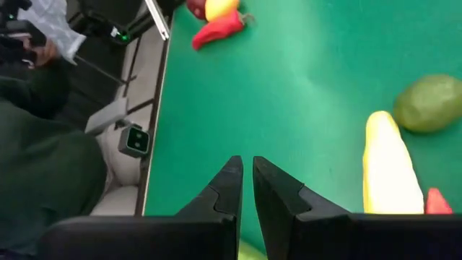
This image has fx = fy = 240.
Question: Gripper needs to go left or right to reach the green fruit at column 427, row 108? Use a full sentence.
Answer: From the hand's current position, the green fruit at column 427, row 108 is to the right.

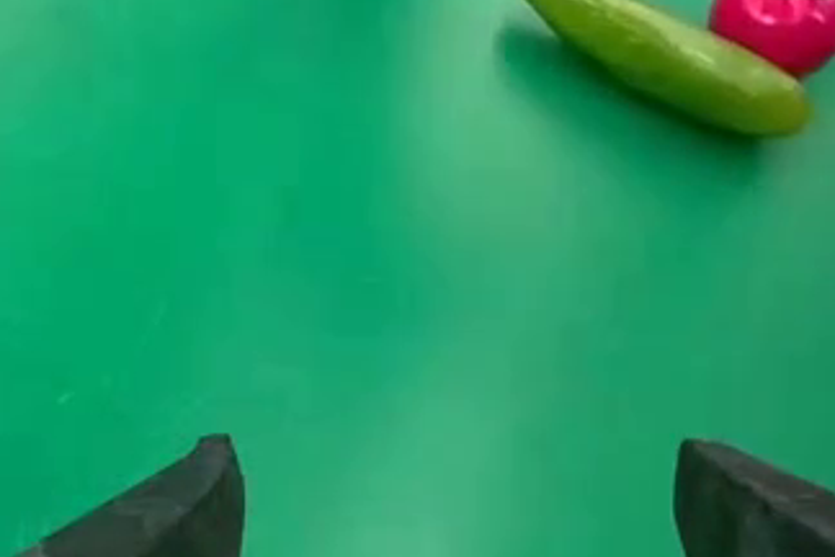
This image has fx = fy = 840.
Question: Gripper needs to go left or right to reach the red fruit at column 784, row 1? Use a full sentence.
Answer: From the hand's current position, the red fruit at column 784, row 1 is to the right.

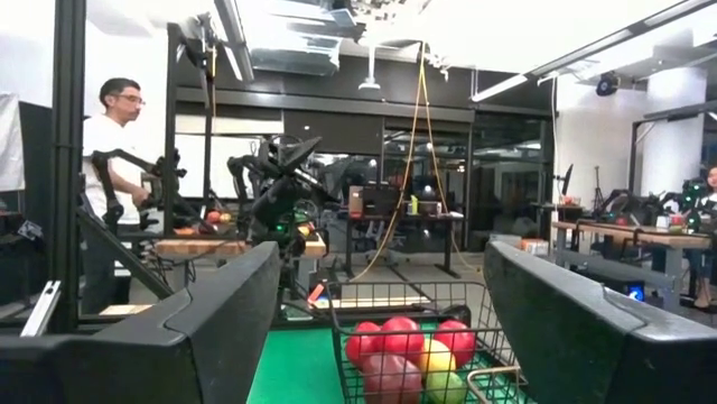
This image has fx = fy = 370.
Question: Gripper needs to go left or right to reach the green fruit? Use a full sentence.
Answer: From the hand's current position, the green fruit is to the right.

